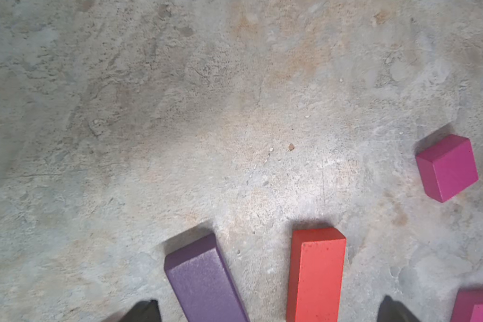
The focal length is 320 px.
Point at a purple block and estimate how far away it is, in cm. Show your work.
Location: (196, 271)
Endpoints: (182, 309), (234, 285)
Span in the image = sqrt((234 - 182)**2 + (309 - 285)**2) = 57 px
Actual span ~ 2.9 cm
Depth = focal length * actual span / span in the image = 320 * 2.9 / 57 = 16.3 cm
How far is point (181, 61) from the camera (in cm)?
15.7
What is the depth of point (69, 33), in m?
0.142
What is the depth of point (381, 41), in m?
0.184
